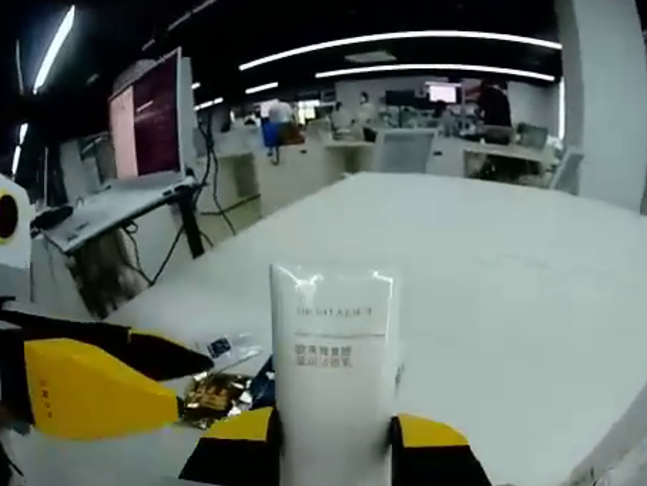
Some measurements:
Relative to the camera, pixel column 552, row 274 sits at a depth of 0.338 meters.
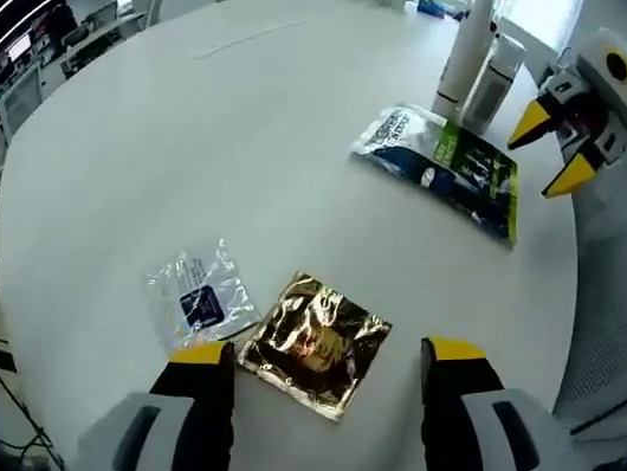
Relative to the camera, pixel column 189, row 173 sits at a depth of 0.176 meters.
